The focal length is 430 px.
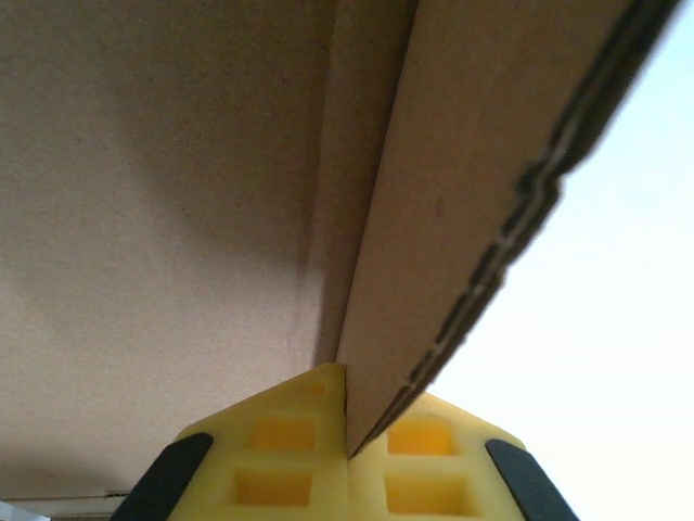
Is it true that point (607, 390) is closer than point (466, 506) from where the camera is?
No

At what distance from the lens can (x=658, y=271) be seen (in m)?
0.299

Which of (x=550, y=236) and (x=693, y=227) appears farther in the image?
(x=550, y=236)

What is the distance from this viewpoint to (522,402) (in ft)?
1.577

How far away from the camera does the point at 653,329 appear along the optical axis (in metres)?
0.327

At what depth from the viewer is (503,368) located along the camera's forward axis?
0.467 metres

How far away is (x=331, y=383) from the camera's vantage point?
82 millimetres

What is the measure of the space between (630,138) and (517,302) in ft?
0.588

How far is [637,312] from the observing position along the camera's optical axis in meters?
0.327

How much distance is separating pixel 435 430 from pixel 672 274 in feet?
1.020

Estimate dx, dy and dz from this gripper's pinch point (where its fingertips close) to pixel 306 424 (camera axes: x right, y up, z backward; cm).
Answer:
(-0.7, 0.2, 2.5)

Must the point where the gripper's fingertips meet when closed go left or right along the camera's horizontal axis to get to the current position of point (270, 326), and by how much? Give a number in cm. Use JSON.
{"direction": "left", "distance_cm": 2.4}

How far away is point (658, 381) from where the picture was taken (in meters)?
0.351

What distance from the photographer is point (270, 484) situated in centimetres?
5.9

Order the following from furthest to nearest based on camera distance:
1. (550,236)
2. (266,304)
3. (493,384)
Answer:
(493,384), (550,236), (266,304)

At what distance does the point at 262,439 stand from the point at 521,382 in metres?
0.456

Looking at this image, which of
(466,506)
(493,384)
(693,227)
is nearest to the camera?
(466,506)

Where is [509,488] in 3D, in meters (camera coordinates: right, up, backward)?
(0.021, -0.029, -0.053)

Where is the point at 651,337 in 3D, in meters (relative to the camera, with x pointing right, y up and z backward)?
(0.241, -0.062, -0.332)

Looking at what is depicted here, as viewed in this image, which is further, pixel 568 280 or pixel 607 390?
pixel 607 390

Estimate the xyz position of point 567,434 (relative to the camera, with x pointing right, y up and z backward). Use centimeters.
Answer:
(24.6, -19.4, -46.5)

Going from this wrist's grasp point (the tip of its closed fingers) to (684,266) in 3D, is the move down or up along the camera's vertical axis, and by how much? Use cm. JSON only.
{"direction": "up", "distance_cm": 2.4}

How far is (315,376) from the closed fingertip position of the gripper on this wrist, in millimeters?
14

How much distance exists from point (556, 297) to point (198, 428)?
36.6 centimetres

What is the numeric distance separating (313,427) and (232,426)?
13mm

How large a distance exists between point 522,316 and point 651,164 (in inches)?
7.22

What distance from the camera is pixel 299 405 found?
7.4 cm
